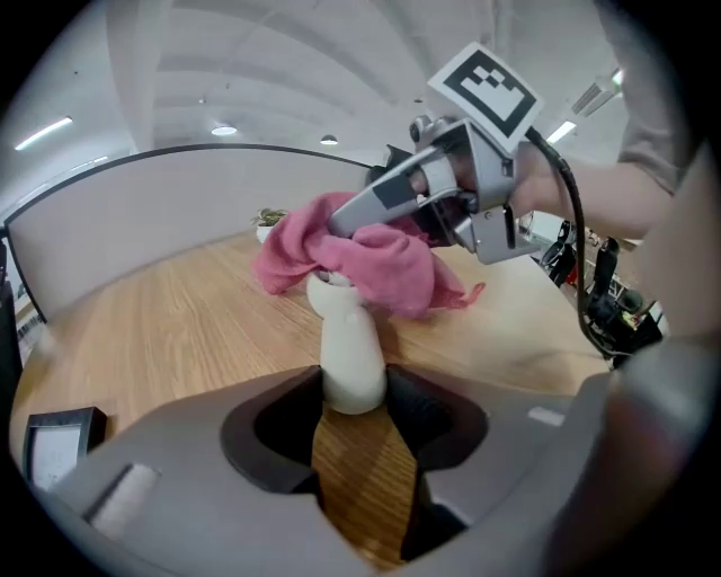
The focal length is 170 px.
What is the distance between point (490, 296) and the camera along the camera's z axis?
0.218m

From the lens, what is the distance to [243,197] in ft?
1.316

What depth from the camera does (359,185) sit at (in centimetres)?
80.9

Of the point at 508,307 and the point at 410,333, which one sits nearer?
the point at 410,333

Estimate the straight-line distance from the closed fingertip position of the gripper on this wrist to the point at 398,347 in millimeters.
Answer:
40

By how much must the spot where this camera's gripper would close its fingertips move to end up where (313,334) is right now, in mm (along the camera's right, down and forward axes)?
(-46, -9, 36)

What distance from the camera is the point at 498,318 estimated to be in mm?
175

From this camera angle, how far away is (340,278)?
5.66 inches

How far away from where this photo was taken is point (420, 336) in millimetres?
151

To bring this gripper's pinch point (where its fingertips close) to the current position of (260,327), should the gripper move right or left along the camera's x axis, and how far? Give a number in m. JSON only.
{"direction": "left", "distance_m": 0.098}

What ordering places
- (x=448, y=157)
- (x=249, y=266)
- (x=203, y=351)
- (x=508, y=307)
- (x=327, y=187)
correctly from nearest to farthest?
1. (x=448, y=157)
2. (x=203, y=351)
3. (x=508, y=307)
4. (x=249, y=266)
5. (x=327, y=187)

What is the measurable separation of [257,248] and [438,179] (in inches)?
13.50

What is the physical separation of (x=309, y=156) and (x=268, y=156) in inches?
6.51

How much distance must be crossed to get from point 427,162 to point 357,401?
15.3 cm

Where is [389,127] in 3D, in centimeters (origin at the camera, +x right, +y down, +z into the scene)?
(105.7, -497.9, 421.5)

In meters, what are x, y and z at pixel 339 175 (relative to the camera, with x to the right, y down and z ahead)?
(-0.072, -0.481, 0.672)

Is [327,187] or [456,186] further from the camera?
[327,187]

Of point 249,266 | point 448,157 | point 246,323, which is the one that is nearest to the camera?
point 448,157

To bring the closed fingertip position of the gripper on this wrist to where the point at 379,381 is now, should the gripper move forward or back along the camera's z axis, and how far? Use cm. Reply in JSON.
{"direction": "back", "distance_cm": 2.3}

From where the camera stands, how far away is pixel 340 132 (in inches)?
188.52

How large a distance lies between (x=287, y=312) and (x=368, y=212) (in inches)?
4.87

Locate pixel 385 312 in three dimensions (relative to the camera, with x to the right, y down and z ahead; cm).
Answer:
(3.2, 3.0, 17.7)

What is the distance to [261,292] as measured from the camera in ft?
0.630

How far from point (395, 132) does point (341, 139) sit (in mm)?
1942

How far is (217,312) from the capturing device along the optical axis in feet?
0.505

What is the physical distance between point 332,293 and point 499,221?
142mm
